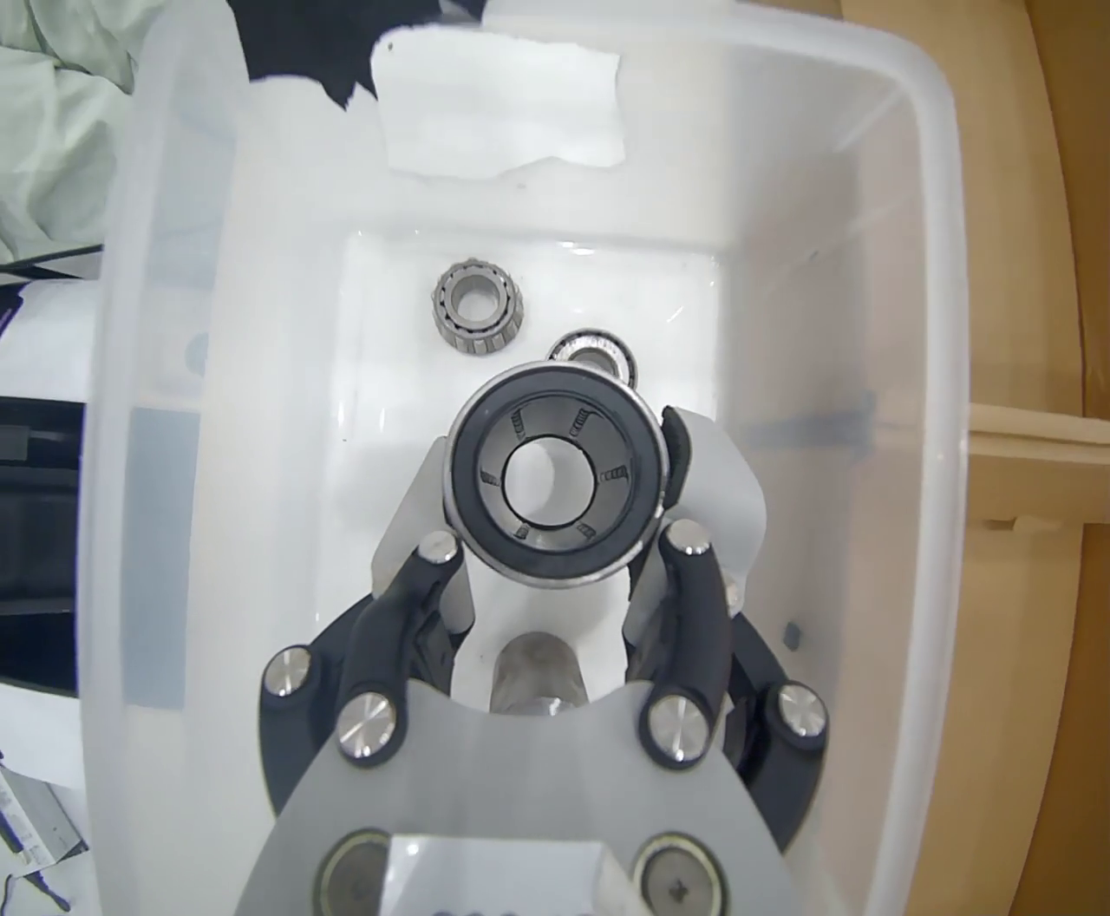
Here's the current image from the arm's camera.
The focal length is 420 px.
The large black-lined bearing at 557,456 has a width of 5.0 cm.
